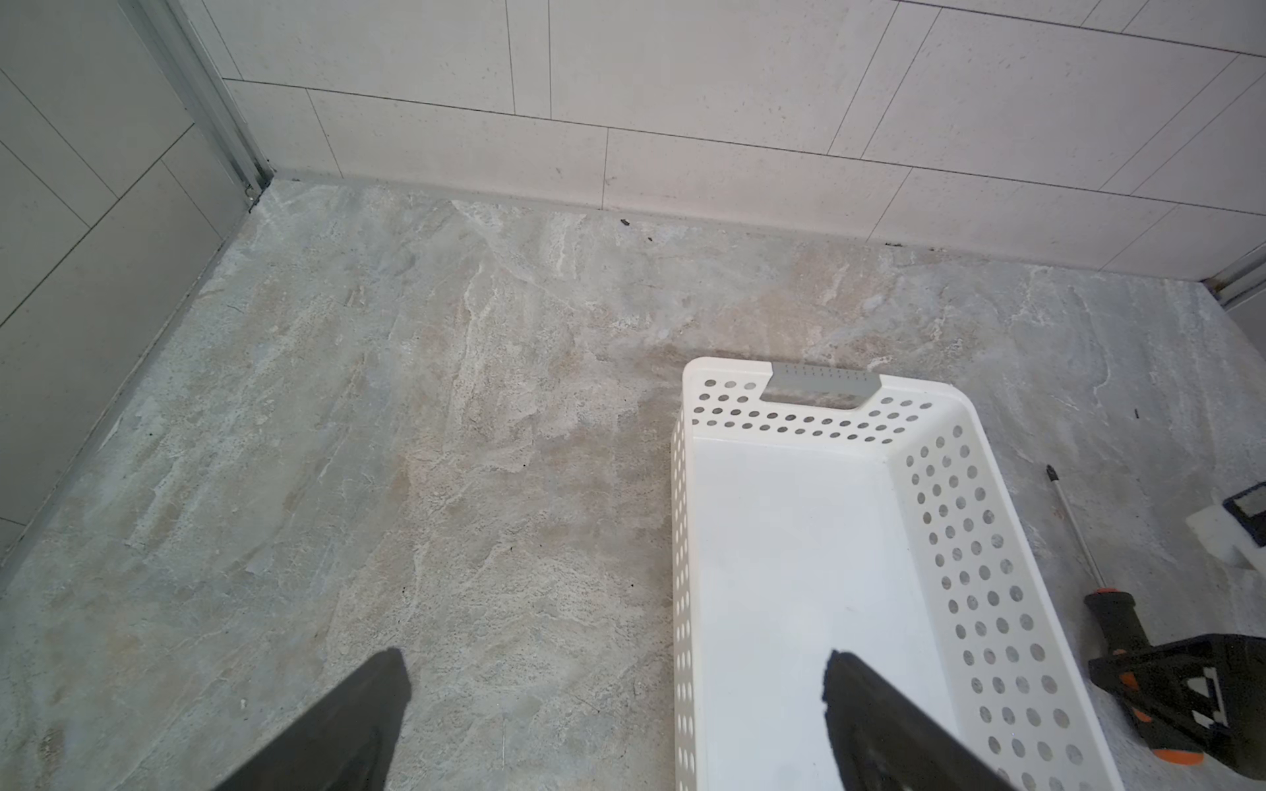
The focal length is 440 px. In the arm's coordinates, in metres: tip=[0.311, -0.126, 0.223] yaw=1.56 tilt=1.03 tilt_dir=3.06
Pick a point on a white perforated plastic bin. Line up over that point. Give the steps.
White perforated plastic bin: at (850, 536)
Where the gripper would land: (584, 682)
Error right in the image ≈ 0.199 m
Error up in the image ≈ 0.090 m
Image right, in the arm's axes = (cos(yaw), sin(yaw)) = (cos(1.56), sin(1.56)) = (0.011, 1.000)
Image up, in the arm's axes = (-sin(yaw), cos(yaw)) = (-1.000, 0.011)
Move = error right × image right + error up × image up = 0.199 × (0.011, 1.000) + 0.090 × (-1.000, 0.011) = (-0.088, 0.200) m
Goal = tip + move = (0.311, -0.126) + (-0.088, 0.200) = (0.223, 0.074) m
Length of the move = √((-0.088)² + 0.200²) = 0.219 m
Already lined up (within 0.02 m)? 0.219 ≥ 0.02, so no
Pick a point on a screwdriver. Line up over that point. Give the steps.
Screwdriver: at (1110, 602)
Where the gripper would land: (584, 682)
Error right in the image ≈ 0.372 m
Error up in the image ≈ 0.046 m
Image right, in the arm's axes = (cos(yaw), sin(yaw)) = (cos(1.56), sin(1.56)) = (0.011, 1.000)
Image up, in the arm's axes = (-sin(yaw), cos(yaw)) = (-1.000, 0.011)
Move = error right × image right + error up × image up = 0.372 × (0.011, 1.000) + 0.046 × (-1.000, 0.011) = (-0.042, 0.373) m
Goal = tip + move = (0.311, -0.126) + (-0.042, 0.373) = (0.269, 0.247) m
Length of the move = √((-0.042)² + 0.373²) = 0.375 m
Already lined up (within 0.02 m)? 0.375 ≥ 0.02, so no
